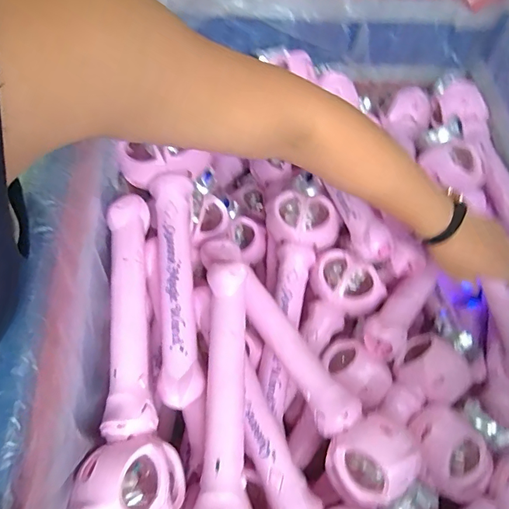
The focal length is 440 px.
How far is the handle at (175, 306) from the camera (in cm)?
47.6
